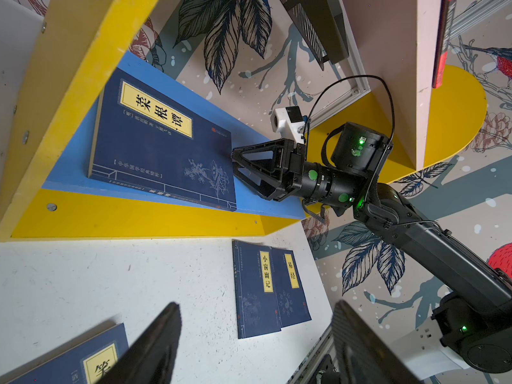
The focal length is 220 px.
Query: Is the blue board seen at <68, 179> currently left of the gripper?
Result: yes
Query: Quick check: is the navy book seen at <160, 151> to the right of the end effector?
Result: no
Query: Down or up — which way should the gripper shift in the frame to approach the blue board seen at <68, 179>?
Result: up
